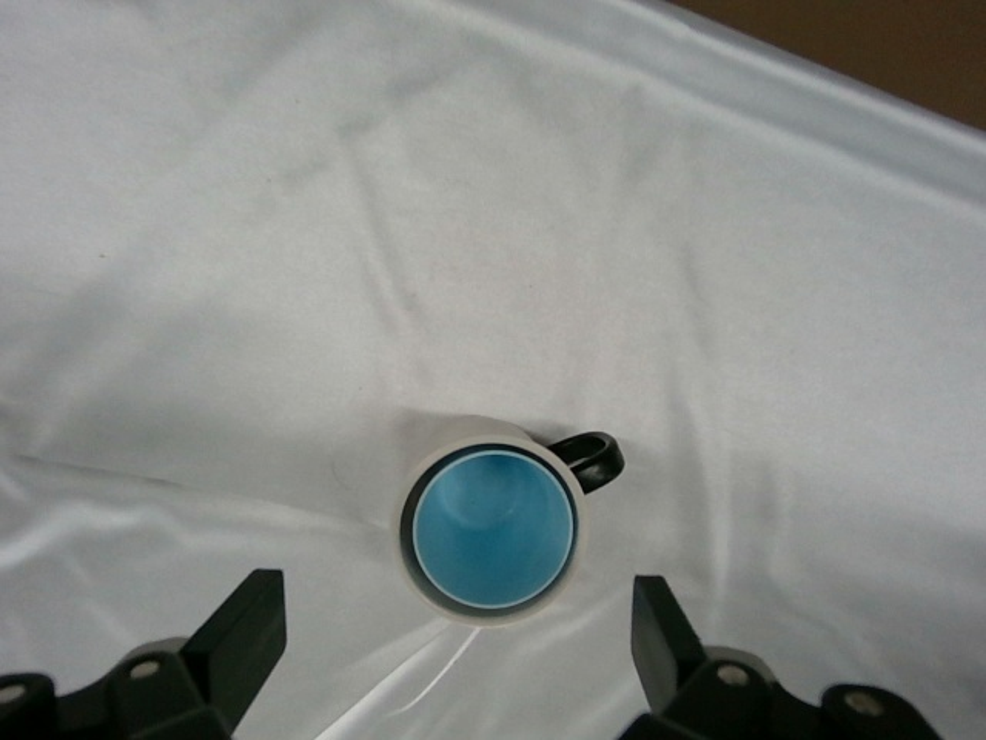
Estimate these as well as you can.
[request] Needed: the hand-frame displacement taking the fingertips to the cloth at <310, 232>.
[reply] 98 mm left, 129 mm up and 192 mm forward from the fingertips.
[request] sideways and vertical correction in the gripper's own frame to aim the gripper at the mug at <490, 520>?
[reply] To line the gripper up with the mug at <490, 520> in its own frame, it should move 6 mm right and 41 mm down.
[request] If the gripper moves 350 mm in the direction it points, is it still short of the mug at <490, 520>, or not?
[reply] No.
